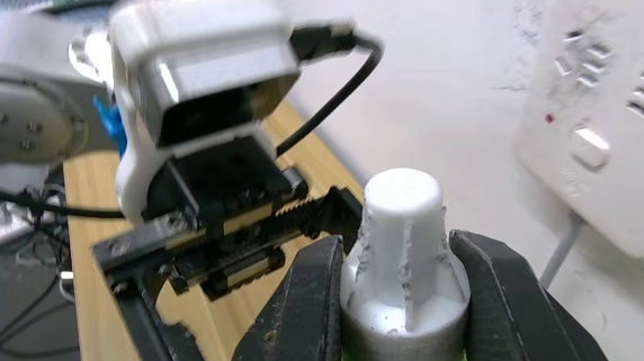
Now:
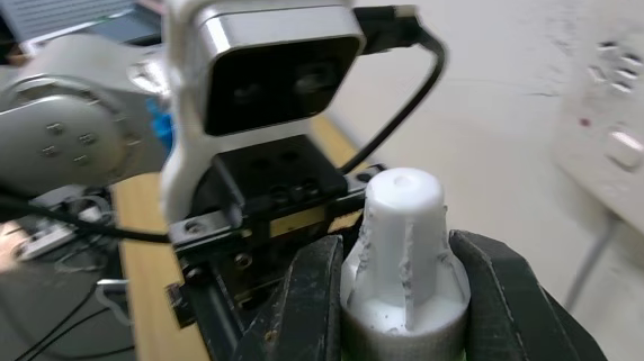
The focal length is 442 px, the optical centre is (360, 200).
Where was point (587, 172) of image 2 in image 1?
[551, 171]
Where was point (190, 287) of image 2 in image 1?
moved
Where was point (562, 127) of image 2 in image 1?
[526, 123]
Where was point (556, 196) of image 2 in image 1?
[522, 195]
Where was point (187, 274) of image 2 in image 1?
moved
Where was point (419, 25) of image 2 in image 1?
moved
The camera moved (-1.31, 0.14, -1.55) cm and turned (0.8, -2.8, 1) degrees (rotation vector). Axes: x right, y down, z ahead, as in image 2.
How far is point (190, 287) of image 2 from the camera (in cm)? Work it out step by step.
Match in image 1: it moved, so can't triangulate
Depth ~ 13.6 cm
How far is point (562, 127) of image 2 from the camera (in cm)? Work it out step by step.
Match in image 1: (526, 123)
Lens distortion: small
Corrected for the turn = (526, 123) rotated by (-0.8, 2.8, -1) degrees = (549, 125)
Shift in x = 549 - 562 = -13 px
Pixels from centre = 549 - 360 = 189 px
Depth = (focal length * move right - pixels from centre * move ahead) / shift = (442 * (-1.31) - 189 * (-1.55)) / (-13) = (-579.02 - (-292.95)) / (-13) = -286.07 / (-13) = 22.0 cm
